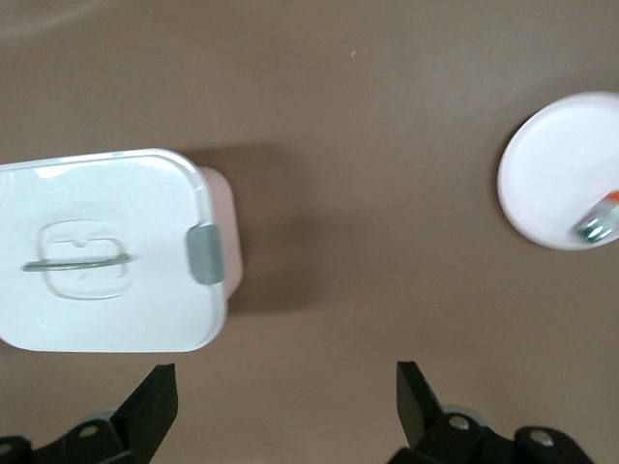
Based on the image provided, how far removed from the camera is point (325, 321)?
0.566m

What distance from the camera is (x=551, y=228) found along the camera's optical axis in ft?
1.578

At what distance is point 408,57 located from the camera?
47.5 cm

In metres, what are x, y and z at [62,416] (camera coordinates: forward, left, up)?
(0.695, 0.467, -0.343)

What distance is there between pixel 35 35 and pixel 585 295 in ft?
2.845

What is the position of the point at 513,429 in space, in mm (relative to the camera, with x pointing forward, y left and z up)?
(547, -297, -290)

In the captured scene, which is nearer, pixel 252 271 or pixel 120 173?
pixel 120 173

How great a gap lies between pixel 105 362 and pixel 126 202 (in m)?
0.384

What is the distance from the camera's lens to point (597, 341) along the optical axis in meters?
0.503

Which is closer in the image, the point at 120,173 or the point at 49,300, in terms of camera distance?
the point at 120,173

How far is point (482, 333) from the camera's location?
1.732ft

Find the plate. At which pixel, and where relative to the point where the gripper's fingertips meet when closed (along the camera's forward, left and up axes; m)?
(551, 174), offset (0.305, -0.314, 0.134)

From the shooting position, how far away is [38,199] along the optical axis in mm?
428

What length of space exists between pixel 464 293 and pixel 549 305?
112mm

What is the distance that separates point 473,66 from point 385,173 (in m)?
0.169

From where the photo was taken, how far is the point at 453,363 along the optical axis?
54.4 cm

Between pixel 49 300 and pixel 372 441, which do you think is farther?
pixel 372 441

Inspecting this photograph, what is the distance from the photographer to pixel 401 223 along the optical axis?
1.698ft
